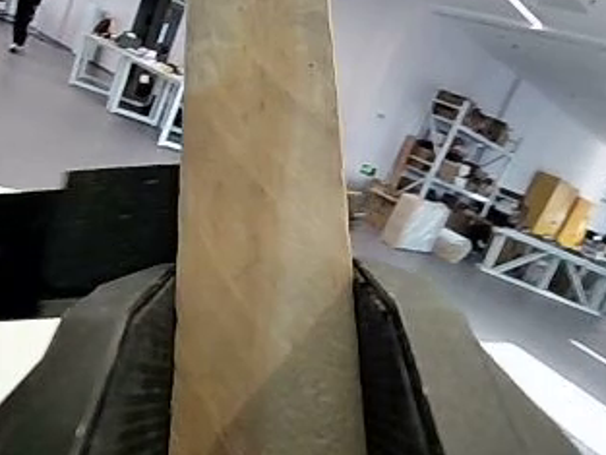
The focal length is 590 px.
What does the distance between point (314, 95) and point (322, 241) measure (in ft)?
0.084

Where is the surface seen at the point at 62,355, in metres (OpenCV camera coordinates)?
(-0.028, 0.015, 0.066)

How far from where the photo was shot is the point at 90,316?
0.073 m

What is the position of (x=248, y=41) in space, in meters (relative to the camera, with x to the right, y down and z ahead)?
(-0.010, -0.033, 0.105)

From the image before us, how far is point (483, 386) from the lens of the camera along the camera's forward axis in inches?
2.56

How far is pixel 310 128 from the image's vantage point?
0.096 metres

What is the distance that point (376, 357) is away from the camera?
0.077m

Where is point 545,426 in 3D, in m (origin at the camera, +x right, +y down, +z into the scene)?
(0.024, 0.020, 0.062)

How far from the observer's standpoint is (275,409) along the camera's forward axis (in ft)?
0.263

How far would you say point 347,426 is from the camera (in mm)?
80

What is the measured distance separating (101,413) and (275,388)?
0.028 meters

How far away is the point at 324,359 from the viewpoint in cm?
8.3

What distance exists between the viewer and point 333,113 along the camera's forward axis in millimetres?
100

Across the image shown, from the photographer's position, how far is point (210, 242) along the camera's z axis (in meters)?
0.090
